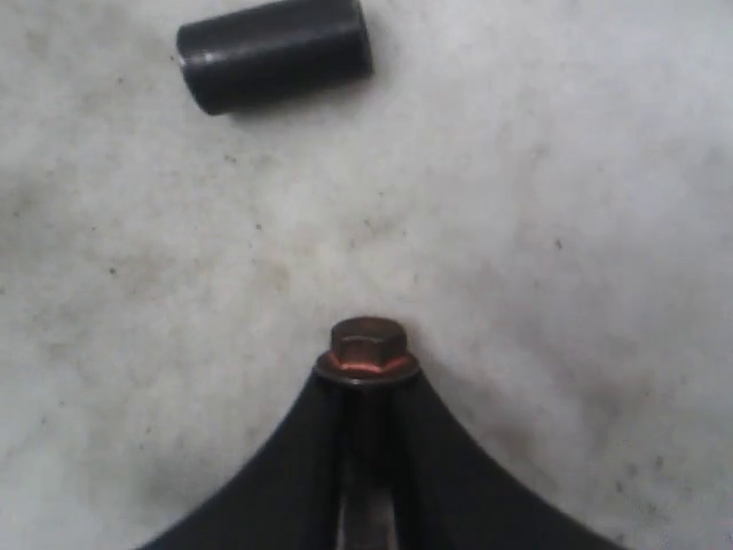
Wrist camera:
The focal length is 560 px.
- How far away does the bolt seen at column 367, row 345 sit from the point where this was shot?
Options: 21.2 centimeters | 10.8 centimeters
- 10.8 centimeters
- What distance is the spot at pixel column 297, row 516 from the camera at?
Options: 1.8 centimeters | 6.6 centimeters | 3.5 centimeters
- 6.6 centimeters
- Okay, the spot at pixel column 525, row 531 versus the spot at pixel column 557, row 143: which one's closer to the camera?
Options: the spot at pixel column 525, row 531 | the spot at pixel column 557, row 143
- the spot at pixel column 525, row 531
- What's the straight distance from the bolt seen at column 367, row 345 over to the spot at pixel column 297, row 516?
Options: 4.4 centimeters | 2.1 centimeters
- 4.4 centimeters
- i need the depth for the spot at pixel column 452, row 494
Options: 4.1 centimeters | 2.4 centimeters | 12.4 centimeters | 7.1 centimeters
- 7.1 centimeters
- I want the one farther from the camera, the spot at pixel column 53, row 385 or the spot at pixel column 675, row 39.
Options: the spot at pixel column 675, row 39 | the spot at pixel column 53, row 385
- the spot at pixel column 53, row 385
